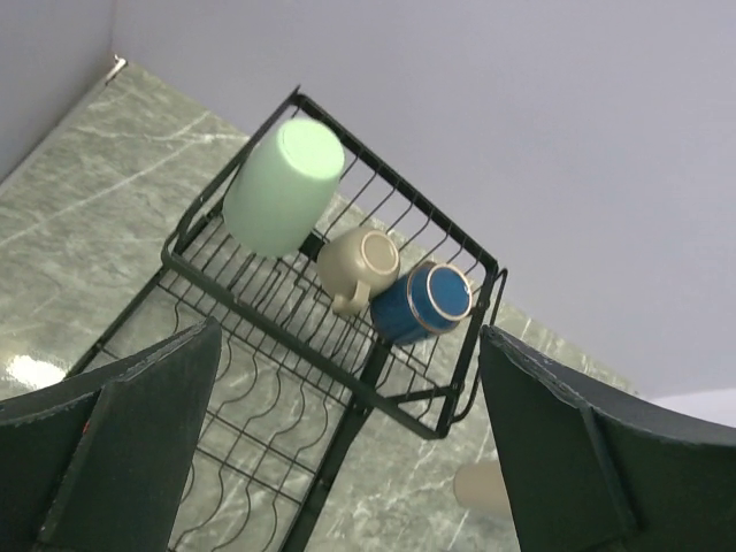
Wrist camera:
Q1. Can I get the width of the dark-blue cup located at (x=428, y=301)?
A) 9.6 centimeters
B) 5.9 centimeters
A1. B

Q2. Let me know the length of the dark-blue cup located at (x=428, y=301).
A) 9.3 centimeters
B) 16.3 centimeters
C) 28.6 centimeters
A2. A

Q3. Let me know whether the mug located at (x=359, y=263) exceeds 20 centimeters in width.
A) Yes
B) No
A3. B

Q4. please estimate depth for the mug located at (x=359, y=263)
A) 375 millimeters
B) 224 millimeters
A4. A

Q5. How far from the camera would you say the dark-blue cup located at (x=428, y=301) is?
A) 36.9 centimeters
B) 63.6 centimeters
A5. A

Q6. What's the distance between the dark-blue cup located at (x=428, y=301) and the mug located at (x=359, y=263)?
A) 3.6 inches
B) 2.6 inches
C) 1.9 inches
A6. B

